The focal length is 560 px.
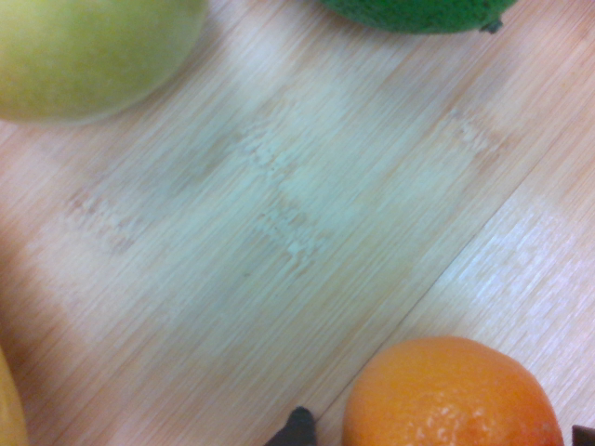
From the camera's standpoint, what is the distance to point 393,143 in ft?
0.58

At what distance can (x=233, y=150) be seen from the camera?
172mm

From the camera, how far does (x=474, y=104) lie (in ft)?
0.59

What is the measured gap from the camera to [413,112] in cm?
17.8

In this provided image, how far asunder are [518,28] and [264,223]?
0.341 ft

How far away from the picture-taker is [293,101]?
175 mm

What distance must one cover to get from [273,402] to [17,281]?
0.08 m

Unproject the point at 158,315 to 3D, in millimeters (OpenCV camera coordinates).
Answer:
(-41, 29, 165)

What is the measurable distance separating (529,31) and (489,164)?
47 millimetres

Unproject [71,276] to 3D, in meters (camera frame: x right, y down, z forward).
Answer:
(-0.065, 0.017, 0.163)

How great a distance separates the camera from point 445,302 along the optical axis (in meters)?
0.17

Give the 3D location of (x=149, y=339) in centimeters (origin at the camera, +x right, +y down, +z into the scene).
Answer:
(-4.3, 3.5, 16.4)

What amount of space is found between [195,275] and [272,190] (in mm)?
34

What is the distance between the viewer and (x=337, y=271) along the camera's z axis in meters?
0.17

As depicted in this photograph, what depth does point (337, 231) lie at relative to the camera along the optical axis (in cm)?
17.3

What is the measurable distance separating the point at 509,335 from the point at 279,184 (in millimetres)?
85

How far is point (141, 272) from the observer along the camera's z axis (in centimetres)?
16.6

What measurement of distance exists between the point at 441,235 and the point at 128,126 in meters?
0.10
